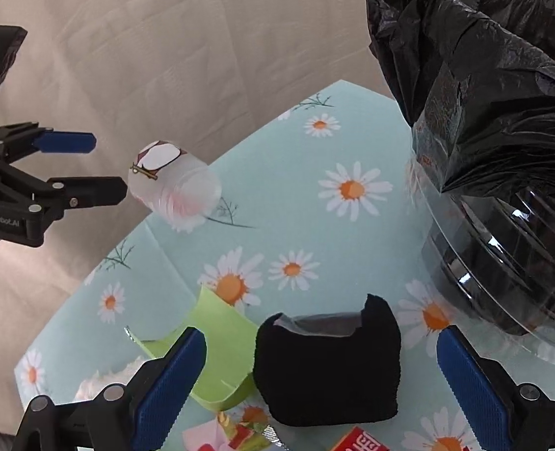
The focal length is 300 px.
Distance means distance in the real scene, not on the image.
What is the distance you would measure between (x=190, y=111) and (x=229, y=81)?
0.090 metres

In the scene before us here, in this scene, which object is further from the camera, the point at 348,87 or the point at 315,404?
the point at 348,87

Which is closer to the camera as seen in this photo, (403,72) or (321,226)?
(403,72)

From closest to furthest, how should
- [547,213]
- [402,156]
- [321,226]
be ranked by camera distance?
[547,213], [321,226], [402,156]

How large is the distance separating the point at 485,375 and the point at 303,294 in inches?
6.34

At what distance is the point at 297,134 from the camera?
323mm

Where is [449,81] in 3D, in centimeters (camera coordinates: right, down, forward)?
(5.1, -4.6, 7.4)

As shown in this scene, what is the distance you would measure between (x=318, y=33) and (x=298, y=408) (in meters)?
0.655

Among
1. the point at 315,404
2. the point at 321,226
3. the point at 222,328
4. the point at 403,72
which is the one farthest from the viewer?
the point at 321,226

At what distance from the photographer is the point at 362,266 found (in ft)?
0.722

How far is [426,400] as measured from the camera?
154mm

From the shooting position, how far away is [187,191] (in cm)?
24.5

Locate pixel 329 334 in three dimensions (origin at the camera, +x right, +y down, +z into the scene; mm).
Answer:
(26, 56, 147)

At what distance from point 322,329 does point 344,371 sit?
2.6 centimetres

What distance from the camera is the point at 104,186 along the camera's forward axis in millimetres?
161

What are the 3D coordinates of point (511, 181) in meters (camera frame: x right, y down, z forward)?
(0.059, -0.013, 0.060)

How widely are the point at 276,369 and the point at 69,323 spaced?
0.255 meters

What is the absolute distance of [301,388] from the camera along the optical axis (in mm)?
142

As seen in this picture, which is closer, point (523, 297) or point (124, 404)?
point (124, 404)

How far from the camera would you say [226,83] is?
49.8 centimetres

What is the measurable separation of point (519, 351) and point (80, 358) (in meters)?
0.383

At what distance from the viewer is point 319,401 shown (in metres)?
0.139

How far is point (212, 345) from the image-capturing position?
0.629ft
